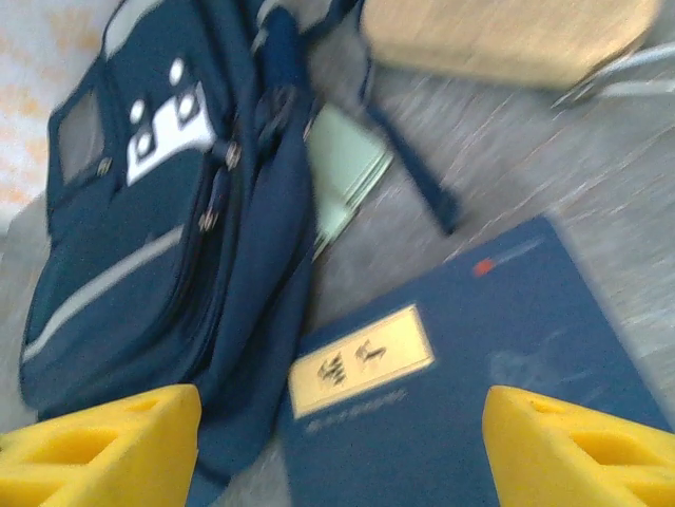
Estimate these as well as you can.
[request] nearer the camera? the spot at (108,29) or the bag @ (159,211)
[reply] the bag @ (159,211)
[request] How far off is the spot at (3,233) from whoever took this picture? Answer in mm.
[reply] 736 mm
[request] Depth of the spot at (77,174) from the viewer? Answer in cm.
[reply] 41 cm
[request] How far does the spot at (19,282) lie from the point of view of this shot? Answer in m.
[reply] 0.61 m
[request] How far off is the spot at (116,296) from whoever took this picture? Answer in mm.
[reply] 273 mm
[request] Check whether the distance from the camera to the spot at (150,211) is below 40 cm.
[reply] yes
